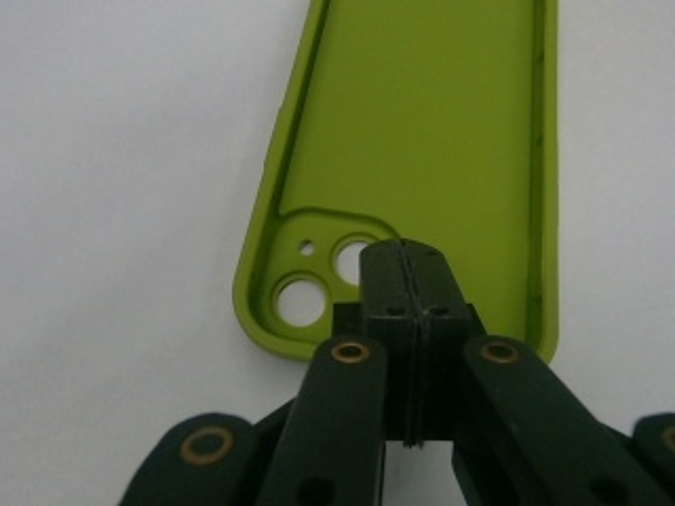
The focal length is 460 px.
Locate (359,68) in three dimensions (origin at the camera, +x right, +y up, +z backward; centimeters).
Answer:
(0.7, 5.5, -13.7)

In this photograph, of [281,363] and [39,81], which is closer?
[281,363]

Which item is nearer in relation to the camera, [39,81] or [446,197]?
[446,197]

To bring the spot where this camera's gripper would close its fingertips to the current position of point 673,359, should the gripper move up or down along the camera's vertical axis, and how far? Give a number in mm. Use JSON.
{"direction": "down", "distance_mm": 20}

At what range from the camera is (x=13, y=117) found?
13.6 centimetres

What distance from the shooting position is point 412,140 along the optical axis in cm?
13.4

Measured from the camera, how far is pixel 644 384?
0.365 ft

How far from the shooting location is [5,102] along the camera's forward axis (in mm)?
138

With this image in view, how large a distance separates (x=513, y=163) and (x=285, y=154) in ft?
0.208

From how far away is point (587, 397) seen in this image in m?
0.110

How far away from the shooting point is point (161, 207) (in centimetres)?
12.6

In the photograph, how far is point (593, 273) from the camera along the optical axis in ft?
0.399

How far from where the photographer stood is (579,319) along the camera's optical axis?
117 millimetres

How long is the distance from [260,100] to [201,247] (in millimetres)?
49

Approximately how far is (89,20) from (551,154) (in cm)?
15.0

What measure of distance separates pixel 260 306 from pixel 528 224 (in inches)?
2.84

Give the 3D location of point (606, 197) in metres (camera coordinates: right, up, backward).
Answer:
(0.078, 0.016, -0.130)

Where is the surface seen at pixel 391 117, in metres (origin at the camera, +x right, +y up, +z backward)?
(0.016, 0.040, -0.133)

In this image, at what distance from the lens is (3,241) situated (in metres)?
0.123

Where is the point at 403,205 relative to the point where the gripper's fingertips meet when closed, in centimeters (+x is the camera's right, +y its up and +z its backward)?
(0.4, 2.0, -0.5)

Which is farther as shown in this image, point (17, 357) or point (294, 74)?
point (294, 74)

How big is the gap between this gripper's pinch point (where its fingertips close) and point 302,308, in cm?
2.2

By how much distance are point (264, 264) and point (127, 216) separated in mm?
41

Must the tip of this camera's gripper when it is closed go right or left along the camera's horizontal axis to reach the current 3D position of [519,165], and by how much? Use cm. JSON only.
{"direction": "right", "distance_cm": 3.8}

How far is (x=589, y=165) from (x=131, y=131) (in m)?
0.135
